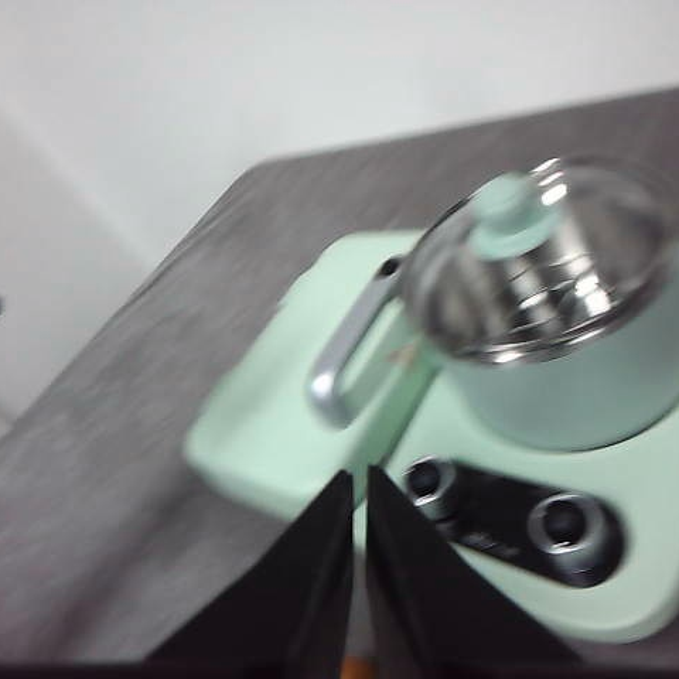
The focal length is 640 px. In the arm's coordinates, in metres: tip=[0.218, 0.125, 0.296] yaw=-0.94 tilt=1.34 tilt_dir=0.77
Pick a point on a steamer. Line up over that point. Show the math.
Steamer: at (579, 368)
Spot straight below the gripper: below the image
Offset right in the image ~ 0.045 m
Offset up in the image ~ 0.164 m
Image right, in the arm's axes = (cos(yaw), sin(yaw)) = (cos(-0.94), sin(-0.94)) = (0.590, -0.808)
Image up, in the arm's axes = (-sin(yaw), cos(yaw)) = (0.808, 0.590)
Move = offset right * image right + offset up * image up = 0.045 * (0.590, -0.808) + 0.164 * (0.808, 0.590) = (0.159, 0.060) m
Goal = tip + move = (0.218, 0.125) + (0.159, 0.060) = (0.377, 0.185) m
Length of the move = sqrt(0.159**2 + 0.060**2) = 0.170 m
Lined up before moving (within 0.02 m)? 0.170 >= 0.02, so no
